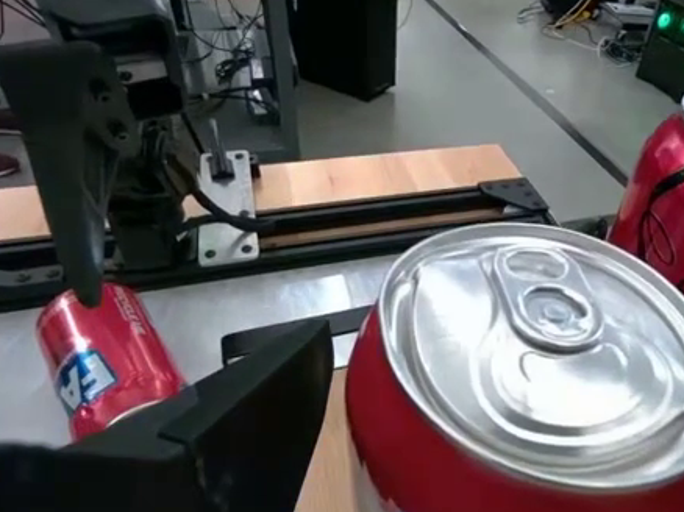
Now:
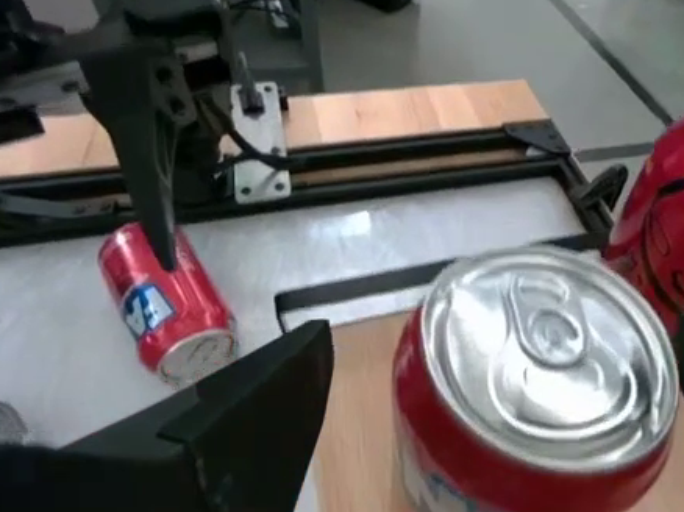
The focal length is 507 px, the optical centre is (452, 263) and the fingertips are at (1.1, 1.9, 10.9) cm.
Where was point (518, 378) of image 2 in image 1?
[512, 369]
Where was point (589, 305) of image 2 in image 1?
[595, 283]
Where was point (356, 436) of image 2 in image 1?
out of view
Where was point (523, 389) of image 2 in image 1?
[521, 383]
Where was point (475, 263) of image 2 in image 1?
[448, 242]
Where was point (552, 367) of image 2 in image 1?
[557, 352]
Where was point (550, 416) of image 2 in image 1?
[561, 416]
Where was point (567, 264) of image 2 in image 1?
[563, 242]
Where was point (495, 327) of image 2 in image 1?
[478, 311]
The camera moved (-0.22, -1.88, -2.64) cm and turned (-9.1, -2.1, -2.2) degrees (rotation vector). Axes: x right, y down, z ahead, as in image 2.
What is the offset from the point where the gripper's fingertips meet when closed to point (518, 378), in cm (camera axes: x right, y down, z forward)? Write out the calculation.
Match in image 1: (512, 369)
Lens distortion: small
Corrected for the turn = (512, 369) rotated by (9.1, 2.1, 2.2) degrees = (527, 290)
Parallax in y = 290 - 378 = -88 px
Pixels from centre = 290 - 263 = 27 px
Depth = (focal length · move down - pixels from centre · move ahead) / parallax = (507 · (-1.88) - 27 · (-2.64)) / (-88) = (-953.16 - (-71.28)) / (-88) = -881.88 / (-88) = 10.0 cm
Right of the camera = (x - centre x) · depth / focal length = (518 - 452) · 10.0 / 507 = 1.3 cm
Down from the camera = (y - centre y) · depth / focal length = (378 - 263) · 10.0 / 507 = 2.3 cm
From the fingertips = (right, down, depth) - fingertips = (1.3, 2.3, 10.0) - (1.1, 1.9, 10.9) = (0.2, 0.4, -0.9) cm
Between the fingers? yes
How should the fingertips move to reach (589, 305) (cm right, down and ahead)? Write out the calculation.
Match in image 1: (595, 283)
Lens distortion: small
Corrected for the turn = (595, 283) rotated by (9.1, 2.1, 2.2) degrees = (617, 208)
Parallax in y = 208 - 305 = -97 px
Pixels from centre = 208 - 263 = -55 px
Depth = (focal length · move down - pixels from centre · move ahead) / parallax = (507 · (-1.88) - (-55) · (-2.64)) / (-97) = (-953.16 - 145.2) / (-97) = -1098.36 / (-97) = 11.3 cm
Right of the camera = (x - centre x) · depth / focal length = (589 - 452) · 11.3 / 507 = 3.1 cm
Down from the camera = (y - centre y) · depth / focal length = (305 - 263) · 11.3 / 507 = 0.9 cm
From the fingertips = (right, down, depth) - fingertips = (3.1, 0.9, 11.3) - (1.1, 1.9, 10.9) = (2.0, -1.0, 0.4) cm
Between the fingers? maybe
